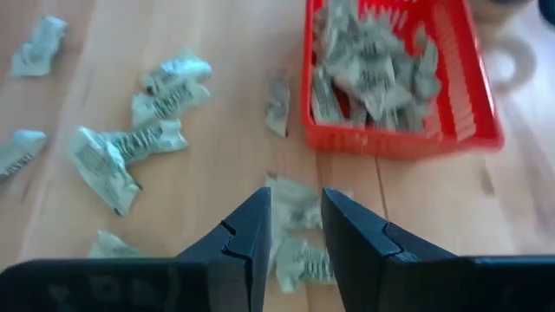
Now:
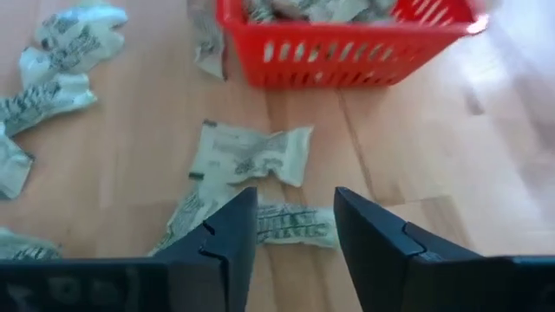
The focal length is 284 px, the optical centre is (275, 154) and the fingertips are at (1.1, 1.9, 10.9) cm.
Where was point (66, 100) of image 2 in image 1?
[166, 142]
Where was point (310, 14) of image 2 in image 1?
[364, 100]
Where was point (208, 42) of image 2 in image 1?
[278, 106]
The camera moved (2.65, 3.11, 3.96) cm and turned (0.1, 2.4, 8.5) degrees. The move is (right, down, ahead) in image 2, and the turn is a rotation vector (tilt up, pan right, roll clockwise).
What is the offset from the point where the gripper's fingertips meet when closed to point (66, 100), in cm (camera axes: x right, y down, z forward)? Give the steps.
Same point in image 1: (166, 142)
Lens distortion: small
With the camera's turn undone = (166, 142) rotated by (-0.1, -2.4, -8.5) degrees = (152, 160)
Disparity in x = 152 - 66 = 86 px
Pixels from centre = 152 - 275 = -123 px
Depth = (focal length * move right - pixels from centre * move ahead) / disparity = (284 * 2.65 - (-123) * 3.96) / 86 = (752.6 - (-487.08)) / 86 = 1239.68 / 86 = 14.4 cm
Right of the camera ~ -10.8 cm
Down from the camera ~ -2.8 cm
Offset = (right, down, depth) - fingertips = (-10.8, -2.8, 14.4) - (1.1, 1.9, 10.9) = (-11.9, -4.7, 3.5) cm
Would the fingertips close on that exact spot? no
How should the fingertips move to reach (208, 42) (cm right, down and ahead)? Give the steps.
Same point in image 1: (278, 106)
Lens distortion: small
With the camera's turn undone = (278, 106) rotated by (-0.1, -2.4, -8.5) degrees = (259, 107)
Disparity in y = 107 - 42 = 65 px
Pixels from centre = 107 - 154 = -47 px
Depth = (focal length * move down - pixels from centre * move ahead) / disparity = (284 * 3.11 - (-47) * 3.96) / 65 = (883.24 - (-186.12)) / 65 = 1069.36 / 65 = 16.5 cm
Right of the camera = (x - centre x) * depth / focal length = (208 - 275) * 16.5 / 284 = -3.9 cm
Down from the camera = (y - centre y) * depth / focal length = (42 - 154) * 16.5 / 284 = -6.5 cm
Offset = (right, down, depth) - fingertips = (-3.9, -6.5, 16.5) - (1.1, 1.9, 10.9) = (-5.0, -8.4, 5.6) cm
Would the fingertips close on that exact spot? no
